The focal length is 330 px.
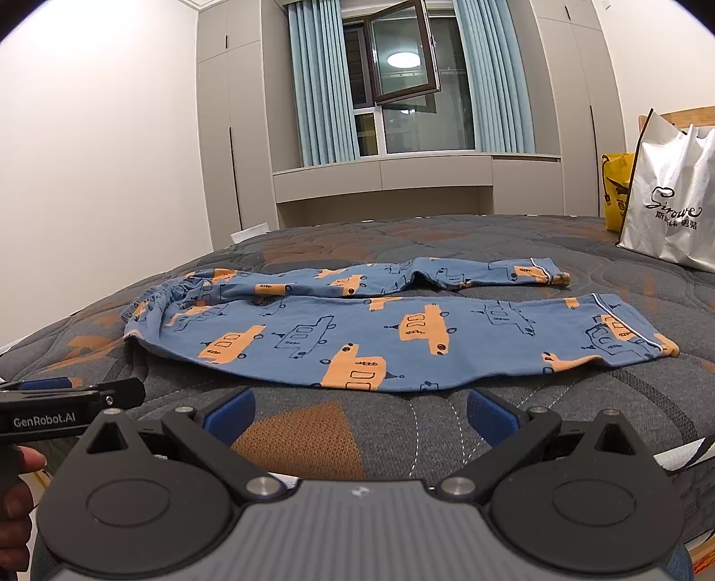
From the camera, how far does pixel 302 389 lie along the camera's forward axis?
0.710 ft

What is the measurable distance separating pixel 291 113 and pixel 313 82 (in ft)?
1.039

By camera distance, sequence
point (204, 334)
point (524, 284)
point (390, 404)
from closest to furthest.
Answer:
1. point (390, 404)
2. point (204, 334)
3. point (524, 284)

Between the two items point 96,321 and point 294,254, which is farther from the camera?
point 294,254

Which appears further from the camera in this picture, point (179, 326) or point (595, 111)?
point (595, 111)

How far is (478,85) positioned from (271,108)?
1.509 metres

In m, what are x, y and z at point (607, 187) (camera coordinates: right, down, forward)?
(0.724, -0.361, 0.737)

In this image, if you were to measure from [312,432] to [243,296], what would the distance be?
0.293 m

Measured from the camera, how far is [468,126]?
2412 mm

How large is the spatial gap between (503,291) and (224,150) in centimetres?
224.2

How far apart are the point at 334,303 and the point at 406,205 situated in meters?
2.031

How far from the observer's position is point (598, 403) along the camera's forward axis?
0.162m

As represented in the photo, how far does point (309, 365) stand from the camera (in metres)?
0.245

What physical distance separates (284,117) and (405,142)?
39.84 inches

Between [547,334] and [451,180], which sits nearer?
[547,334]

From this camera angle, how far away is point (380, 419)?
0.185m

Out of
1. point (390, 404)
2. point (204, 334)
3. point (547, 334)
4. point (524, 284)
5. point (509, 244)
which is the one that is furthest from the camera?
point (509, 244)

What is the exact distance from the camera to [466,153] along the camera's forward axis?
1.787 metres

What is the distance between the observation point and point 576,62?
1.369m

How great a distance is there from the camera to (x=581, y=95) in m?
1.455

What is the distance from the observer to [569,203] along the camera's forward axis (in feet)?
5.661

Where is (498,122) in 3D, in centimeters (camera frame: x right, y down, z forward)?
(99.4, -137.1, 201.6)

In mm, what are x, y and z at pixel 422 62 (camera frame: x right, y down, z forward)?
(502, -2062, 2178)
